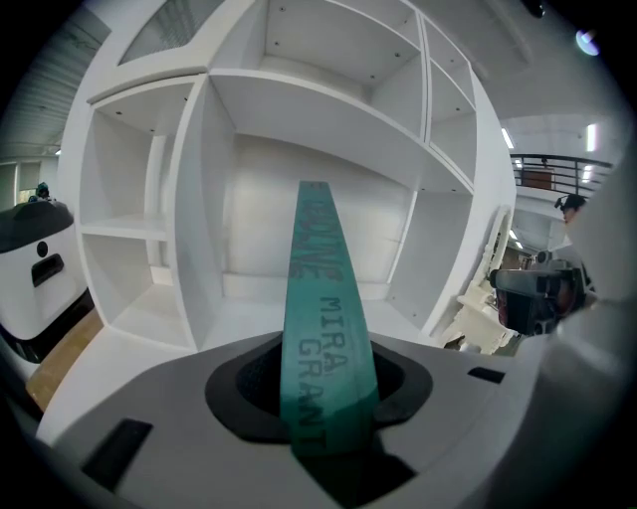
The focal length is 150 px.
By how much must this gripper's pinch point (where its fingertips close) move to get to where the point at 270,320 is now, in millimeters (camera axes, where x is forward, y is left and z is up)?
(298, 147, -138)

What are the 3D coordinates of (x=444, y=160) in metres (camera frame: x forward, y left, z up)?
(0.255, -0.296, 0.223)

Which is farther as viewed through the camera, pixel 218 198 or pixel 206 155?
pixel 218 198

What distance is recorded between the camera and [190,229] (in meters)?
0.213

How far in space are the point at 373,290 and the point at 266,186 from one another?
0.590m

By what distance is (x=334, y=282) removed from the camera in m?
0.095

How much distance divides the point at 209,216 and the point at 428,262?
27.43 inches

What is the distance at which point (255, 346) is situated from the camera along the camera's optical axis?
72 mm

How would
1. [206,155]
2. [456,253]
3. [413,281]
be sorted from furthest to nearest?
[413,281]
[456,253]
[206,155]

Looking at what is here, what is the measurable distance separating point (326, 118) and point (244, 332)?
527mm

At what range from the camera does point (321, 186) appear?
0.579ft

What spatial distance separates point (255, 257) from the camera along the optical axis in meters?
0.501

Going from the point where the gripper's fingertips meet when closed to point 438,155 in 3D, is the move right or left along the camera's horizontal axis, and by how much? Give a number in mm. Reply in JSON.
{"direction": "right", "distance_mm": 263}

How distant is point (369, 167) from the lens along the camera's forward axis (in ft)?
1.470

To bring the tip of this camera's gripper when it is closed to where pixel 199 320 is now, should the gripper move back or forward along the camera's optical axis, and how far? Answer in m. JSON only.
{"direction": "forward", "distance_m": 0.151}

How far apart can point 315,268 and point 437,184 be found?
0.536 metres

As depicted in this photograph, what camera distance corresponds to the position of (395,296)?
622 millimetres

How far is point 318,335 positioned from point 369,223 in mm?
557

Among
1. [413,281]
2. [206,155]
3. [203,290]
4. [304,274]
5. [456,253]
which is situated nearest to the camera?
[304,274]

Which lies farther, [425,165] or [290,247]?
[290,247]

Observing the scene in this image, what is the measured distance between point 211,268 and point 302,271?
35.4cm

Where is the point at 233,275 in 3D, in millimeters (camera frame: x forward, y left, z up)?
(448, 275, -67)

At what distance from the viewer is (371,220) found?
0.561m

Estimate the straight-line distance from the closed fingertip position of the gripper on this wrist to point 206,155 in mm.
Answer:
330

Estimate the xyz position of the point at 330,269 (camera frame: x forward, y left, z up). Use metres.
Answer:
(0.100, -0.009, -0.010)

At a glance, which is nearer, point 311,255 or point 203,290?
point 311,255

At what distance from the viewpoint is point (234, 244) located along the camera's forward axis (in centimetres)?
46.9
